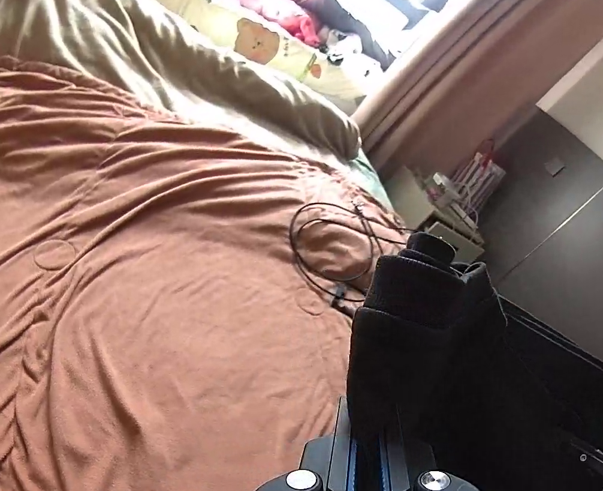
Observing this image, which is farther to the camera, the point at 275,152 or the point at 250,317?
the point at 275,152

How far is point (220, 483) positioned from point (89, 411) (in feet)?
0.465

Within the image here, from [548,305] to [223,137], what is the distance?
138.1cm

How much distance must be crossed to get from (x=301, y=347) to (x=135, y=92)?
61.5 cm

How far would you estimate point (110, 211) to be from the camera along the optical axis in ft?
1.527

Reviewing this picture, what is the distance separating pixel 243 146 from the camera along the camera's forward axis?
75.9 cm

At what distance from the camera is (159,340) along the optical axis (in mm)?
386

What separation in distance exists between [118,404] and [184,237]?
0.903ft

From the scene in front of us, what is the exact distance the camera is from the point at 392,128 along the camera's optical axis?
155.0 centimetres

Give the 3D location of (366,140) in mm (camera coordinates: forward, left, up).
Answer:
(1567, -269, 468)

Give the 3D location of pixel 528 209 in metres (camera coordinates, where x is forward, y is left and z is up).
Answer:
(1.498, -1.042, 0.209)

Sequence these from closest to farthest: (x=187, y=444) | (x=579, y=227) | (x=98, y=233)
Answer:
(x=187, y=444), (x=98, y=233), (x=579, y=227)

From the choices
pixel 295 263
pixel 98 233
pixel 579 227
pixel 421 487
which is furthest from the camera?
pixel 579 227

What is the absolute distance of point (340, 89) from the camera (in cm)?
149.0

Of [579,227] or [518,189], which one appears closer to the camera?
[579,227]

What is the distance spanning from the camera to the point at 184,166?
0.601 m

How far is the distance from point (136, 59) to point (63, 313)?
635 mm

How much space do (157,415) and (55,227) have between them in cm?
27.7

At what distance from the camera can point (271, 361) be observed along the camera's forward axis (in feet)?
1.490

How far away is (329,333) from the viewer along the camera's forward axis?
21.90 inches

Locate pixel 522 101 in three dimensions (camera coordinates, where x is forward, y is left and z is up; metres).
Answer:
(1.527, -1.053, 0.783)

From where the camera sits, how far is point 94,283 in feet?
1.273

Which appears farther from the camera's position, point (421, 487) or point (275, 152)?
point (275, 152)
